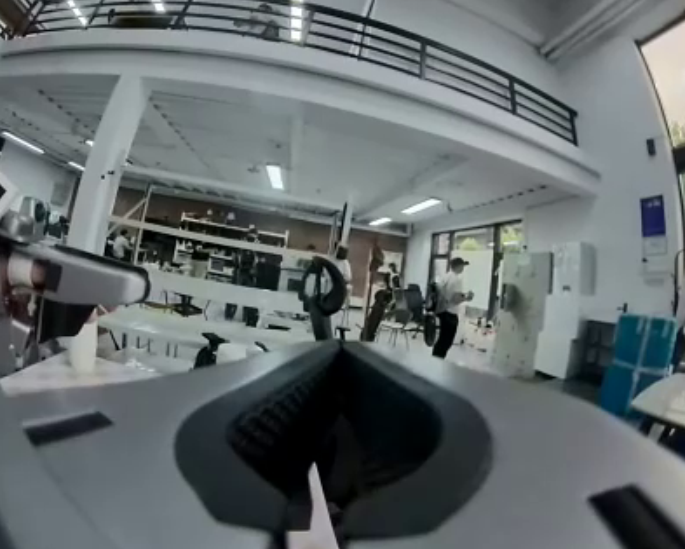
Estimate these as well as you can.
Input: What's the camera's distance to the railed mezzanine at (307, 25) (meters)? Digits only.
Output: 1.9
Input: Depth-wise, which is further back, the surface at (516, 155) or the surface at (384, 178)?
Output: surface at (384, 178)
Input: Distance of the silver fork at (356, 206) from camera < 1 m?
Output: can't see any silver fork
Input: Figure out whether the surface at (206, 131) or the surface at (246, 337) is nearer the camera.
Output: surface at (246, 337)
